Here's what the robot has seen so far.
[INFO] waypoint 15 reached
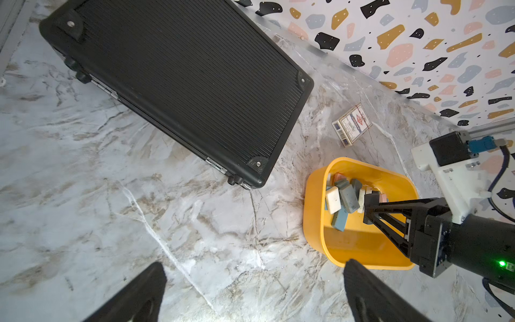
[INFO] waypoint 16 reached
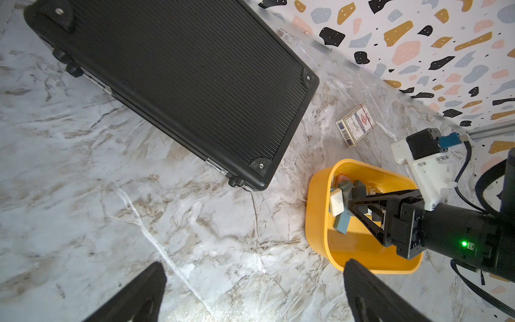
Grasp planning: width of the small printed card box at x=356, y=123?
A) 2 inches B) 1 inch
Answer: A
